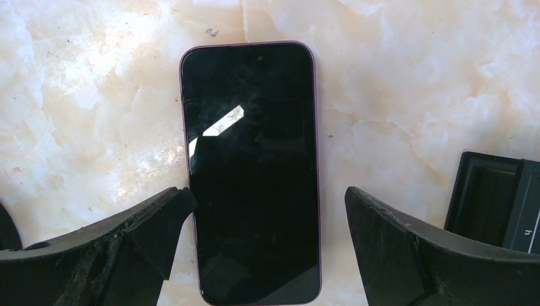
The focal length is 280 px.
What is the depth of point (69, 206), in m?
0.158
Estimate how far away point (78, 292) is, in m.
0.067
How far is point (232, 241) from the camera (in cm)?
15.7
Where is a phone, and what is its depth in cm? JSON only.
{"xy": [248, 81], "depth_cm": 14.5}
